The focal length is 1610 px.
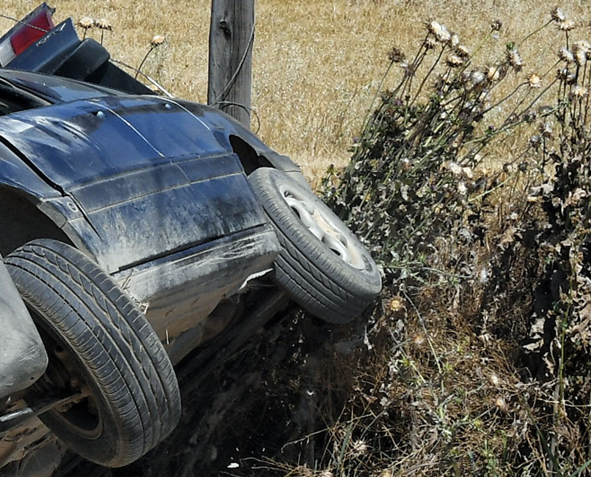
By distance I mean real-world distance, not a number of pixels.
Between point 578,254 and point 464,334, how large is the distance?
1.01m

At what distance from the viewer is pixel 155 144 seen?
20.8 feet

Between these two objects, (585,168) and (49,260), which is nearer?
(49,260)

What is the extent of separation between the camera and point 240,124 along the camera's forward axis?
7.69 m

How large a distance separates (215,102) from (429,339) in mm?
2270

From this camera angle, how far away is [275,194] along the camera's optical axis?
701cm

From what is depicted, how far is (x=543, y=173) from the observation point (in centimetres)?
857

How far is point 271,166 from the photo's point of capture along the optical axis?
7710 millimetres

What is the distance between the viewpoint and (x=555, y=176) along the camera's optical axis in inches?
334

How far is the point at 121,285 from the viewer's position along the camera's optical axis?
17.8 feet

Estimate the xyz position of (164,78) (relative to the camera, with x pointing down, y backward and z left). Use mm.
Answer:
(-2052, -20659, 1672)

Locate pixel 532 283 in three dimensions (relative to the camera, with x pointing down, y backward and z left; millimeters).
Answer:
(244, -8763, -1286)

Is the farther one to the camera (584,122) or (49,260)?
(584,122)

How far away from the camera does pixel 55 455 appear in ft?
20.7

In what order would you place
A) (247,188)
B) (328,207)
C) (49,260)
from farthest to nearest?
(328,207) > (247,188) > (49,260)

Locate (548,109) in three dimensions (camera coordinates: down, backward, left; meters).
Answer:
(-0.67, -8.34, -1.31)

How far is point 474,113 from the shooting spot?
324 inches

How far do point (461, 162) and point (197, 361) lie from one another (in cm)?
186

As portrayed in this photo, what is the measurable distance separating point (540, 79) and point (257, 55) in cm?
1499

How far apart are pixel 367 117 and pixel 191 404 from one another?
6.39 ft

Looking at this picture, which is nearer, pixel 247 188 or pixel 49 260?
pixel 49 260

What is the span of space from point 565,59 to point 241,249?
8.12ft

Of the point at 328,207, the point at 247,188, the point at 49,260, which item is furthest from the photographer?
the point at 328,207
